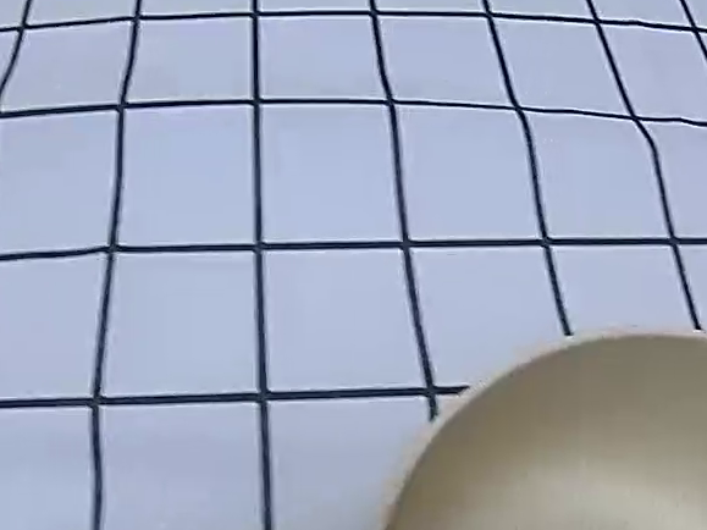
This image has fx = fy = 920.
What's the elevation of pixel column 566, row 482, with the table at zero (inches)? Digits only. 1.0
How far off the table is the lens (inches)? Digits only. 7.6
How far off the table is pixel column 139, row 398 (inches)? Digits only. 0.0
